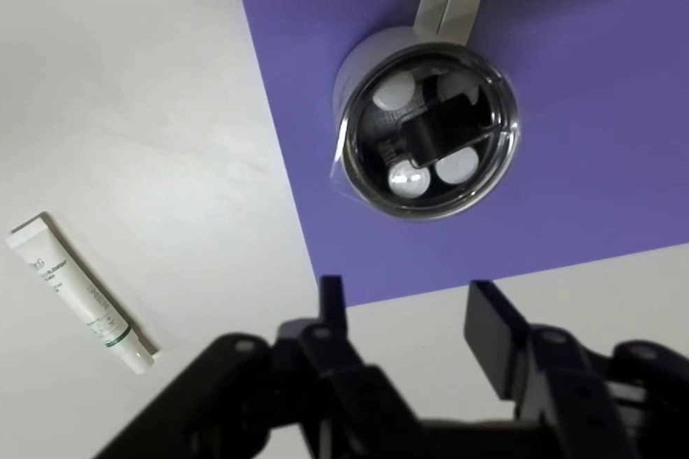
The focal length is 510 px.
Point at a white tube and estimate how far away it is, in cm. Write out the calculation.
Location: (76, 288)
Endpoints: (21, 227), (152, 364)
Apparent size = sqrt((152 - 21)^2 + (364 - 227)^2) = 190 px
Real size: about 14.2 cm
Depth = focal length * real size / apparent size = 510 * 14.2 / 190 = 38.1 cm
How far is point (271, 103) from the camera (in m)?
0.328
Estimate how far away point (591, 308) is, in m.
0.409
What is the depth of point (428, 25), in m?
0.258
